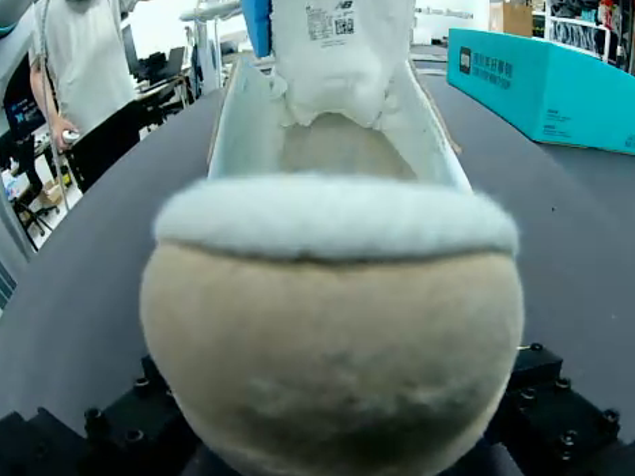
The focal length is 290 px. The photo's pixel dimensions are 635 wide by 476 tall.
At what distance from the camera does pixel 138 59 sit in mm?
2656

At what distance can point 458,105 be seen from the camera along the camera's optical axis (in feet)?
1.315

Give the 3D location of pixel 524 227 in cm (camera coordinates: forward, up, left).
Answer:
(17.2, 0.7, -15.2)

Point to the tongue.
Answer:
(341, 30)

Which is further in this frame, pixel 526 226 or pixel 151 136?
pixel 151 136

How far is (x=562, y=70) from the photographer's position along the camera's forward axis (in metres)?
0.204

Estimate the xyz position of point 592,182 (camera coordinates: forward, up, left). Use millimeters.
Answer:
(201, 60, -300)

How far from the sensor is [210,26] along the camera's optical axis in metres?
1.482

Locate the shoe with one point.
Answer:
[335, 358]

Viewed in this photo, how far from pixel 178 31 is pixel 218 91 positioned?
3.336m

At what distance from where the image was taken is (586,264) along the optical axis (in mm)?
133

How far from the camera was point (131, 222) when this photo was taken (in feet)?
0.817

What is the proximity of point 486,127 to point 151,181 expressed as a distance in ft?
1.475

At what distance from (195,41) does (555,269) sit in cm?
222.8

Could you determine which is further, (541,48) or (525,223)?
(541,48)

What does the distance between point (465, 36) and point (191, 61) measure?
2.036 metres

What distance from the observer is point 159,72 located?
2.934 metres

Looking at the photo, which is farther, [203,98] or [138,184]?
[203,98]

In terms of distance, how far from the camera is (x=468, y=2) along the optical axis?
96.72 inches
